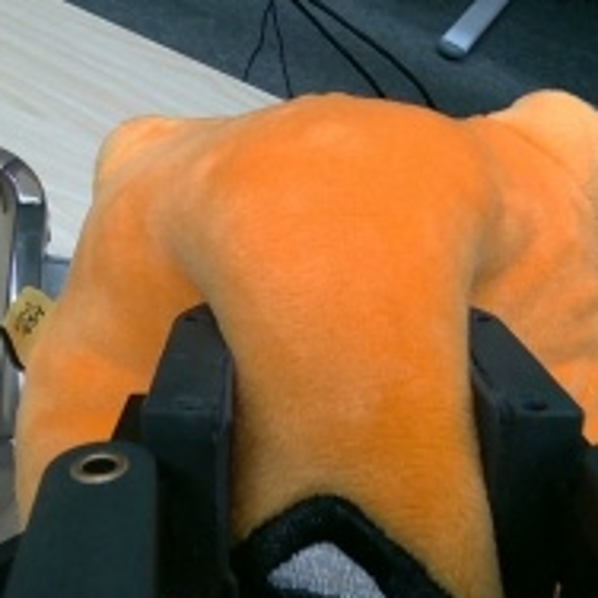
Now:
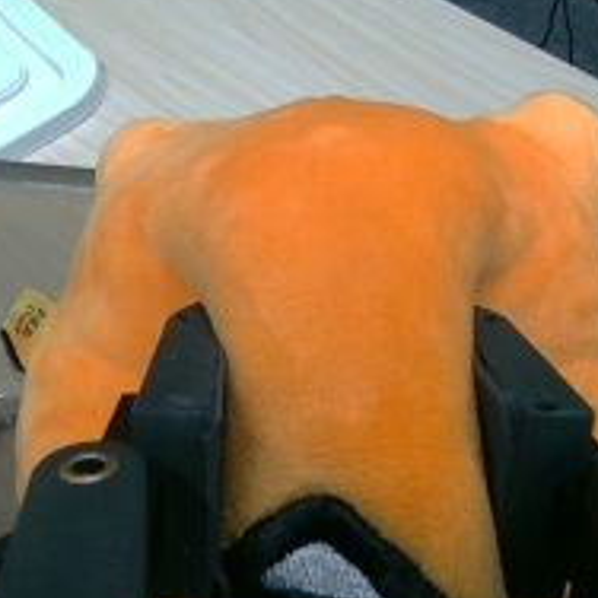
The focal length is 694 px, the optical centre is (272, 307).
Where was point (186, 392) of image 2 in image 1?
on the gripper
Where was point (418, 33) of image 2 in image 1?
[45, 32]
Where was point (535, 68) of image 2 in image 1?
[144, 54]
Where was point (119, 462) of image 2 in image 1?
on the gripper
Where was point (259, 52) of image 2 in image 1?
out of view
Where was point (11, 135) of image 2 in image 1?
out of view
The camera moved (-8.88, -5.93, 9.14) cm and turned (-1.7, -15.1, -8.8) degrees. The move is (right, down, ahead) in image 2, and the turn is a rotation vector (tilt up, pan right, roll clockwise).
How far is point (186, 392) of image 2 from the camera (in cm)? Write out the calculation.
Same point in image 1: it moves with the camera, so can't triangulate
Estimated depth ≈ 7.5 cm
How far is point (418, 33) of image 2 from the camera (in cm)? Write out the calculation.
Same point in image 1: (45, 32)
Lens distortion: small
With the camera's turn undone = (45, 32) rotated by (1.7, 15.1, 8.8) degrees = (277, 3)
Parallax in x = 277 - 418 = -141 px
Pixels from centre = 277 - 272 = 5 px
Depth = (focal length × move right - pixels from centre × move ahead) / parallax = (694 × (-8.88) - 5 × 9.14) / (-141) = (-6162.72 - 45.7) / (-141) = -6208.42 / (-141) = 44.0 cm
